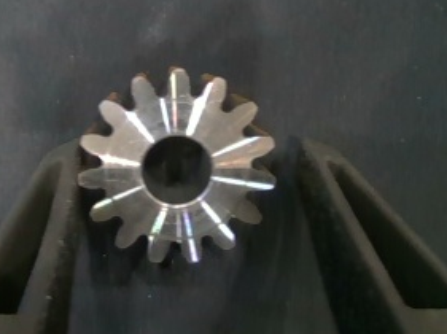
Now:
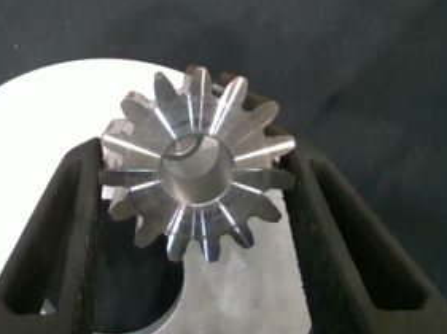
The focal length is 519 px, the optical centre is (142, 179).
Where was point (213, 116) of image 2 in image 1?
moved
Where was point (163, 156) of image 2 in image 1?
moved
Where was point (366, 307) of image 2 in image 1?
on the gripper
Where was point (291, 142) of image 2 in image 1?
on the gripper
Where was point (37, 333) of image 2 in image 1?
on the gripper
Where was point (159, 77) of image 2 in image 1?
moved
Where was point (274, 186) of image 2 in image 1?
on the gripper
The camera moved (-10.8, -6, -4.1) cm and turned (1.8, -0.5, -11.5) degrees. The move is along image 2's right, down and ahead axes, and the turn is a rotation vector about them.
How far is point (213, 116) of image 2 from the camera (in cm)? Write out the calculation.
Same point in image 1: it moved, so can't triangulate
Depth ≈ 10.6 cm
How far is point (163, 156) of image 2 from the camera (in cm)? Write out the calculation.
Same point in image 1: it moved, so can't triangulate
Depth ≈ 10.8 cm
